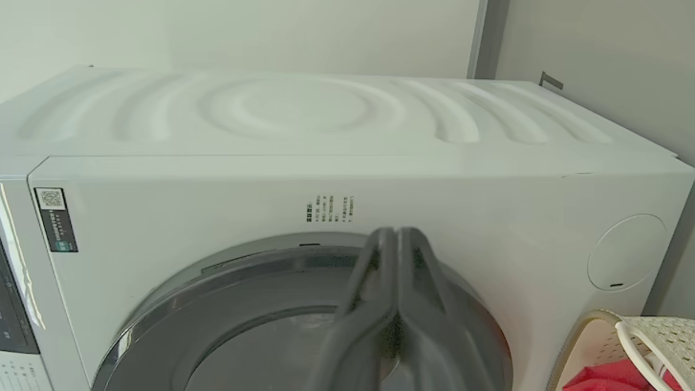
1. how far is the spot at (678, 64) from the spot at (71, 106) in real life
71.6 centimetres.
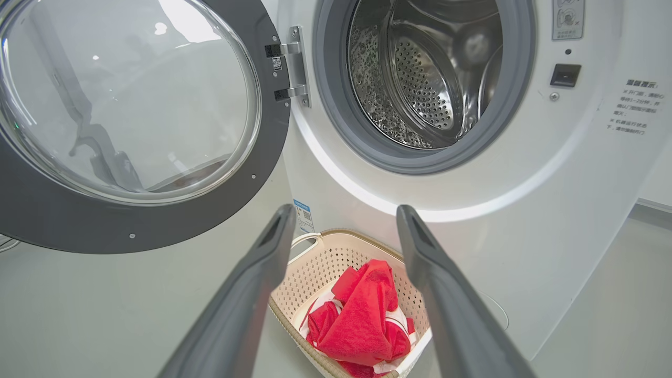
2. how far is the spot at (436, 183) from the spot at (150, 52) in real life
42.1 centimetres.
